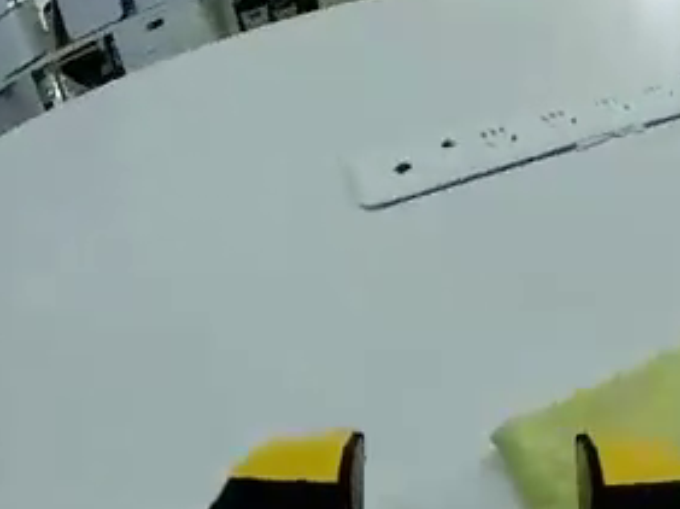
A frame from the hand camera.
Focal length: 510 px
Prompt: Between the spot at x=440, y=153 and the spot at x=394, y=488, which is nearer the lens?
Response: the spot at x=394, y=488

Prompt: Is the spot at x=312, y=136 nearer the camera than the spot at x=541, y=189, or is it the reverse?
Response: the spot at x=541, y=189

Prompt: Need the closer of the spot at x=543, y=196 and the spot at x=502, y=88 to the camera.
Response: the spot at x=543, y=196

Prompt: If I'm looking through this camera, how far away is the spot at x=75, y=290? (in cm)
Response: around 29.2 cm

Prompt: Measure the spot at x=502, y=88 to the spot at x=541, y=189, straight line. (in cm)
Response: around 14.1 cm

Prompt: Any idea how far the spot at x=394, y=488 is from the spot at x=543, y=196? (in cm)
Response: around 16.4 cm

